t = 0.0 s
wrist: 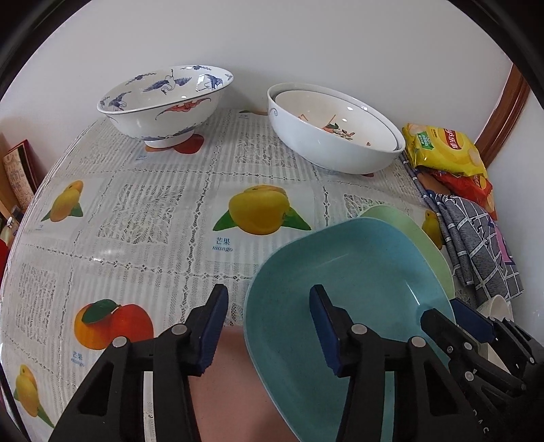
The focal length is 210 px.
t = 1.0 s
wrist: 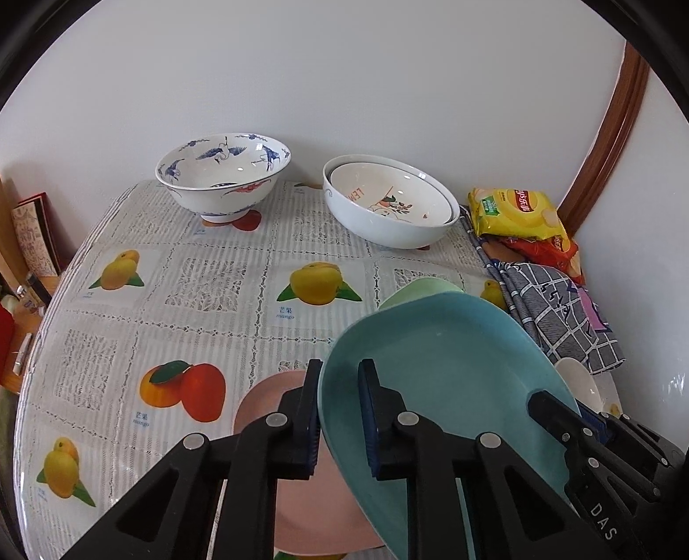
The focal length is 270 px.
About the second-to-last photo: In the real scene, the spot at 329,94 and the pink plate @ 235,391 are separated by 40.4 cm, point to point.
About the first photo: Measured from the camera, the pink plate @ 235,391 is 11.1 cm away.
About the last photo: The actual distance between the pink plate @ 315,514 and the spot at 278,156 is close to 40.8 cm.
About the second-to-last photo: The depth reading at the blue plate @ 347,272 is 13.3 cm.
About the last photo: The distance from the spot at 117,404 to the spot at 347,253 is 30.7 cm.
